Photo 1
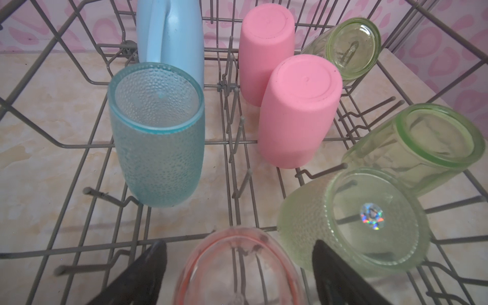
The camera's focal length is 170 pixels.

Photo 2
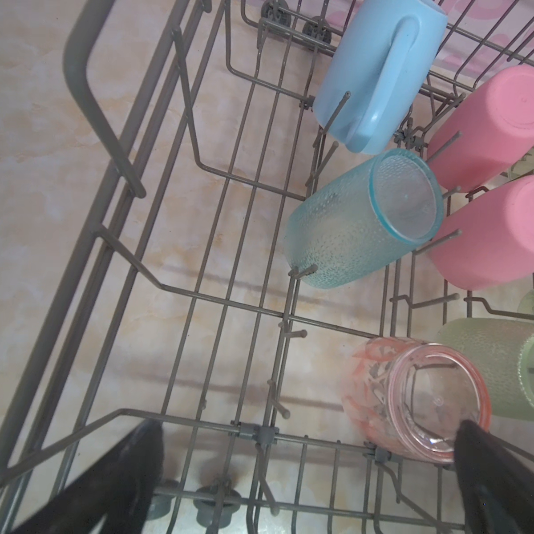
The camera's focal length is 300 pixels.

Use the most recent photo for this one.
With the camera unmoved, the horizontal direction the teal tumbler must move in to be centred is left.
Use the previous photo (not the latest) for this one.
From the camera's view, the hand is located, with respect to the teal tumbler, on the right.
